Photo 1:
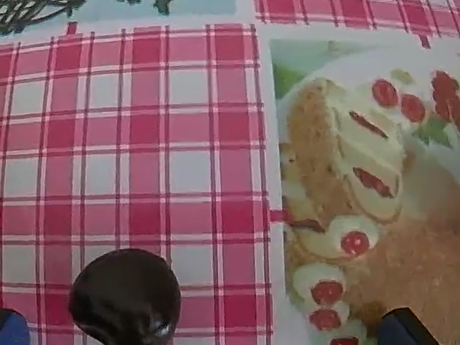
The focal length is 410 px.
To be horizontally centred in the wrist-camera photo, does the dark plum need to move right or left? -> right
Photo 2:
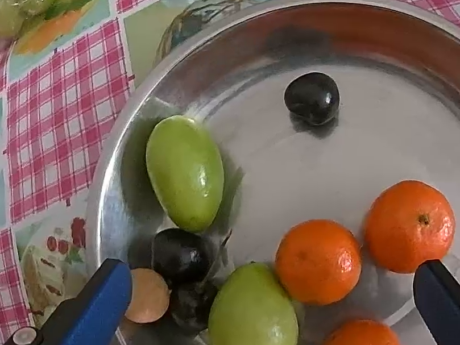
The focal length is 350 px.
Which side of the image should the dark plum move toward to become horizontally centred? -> left
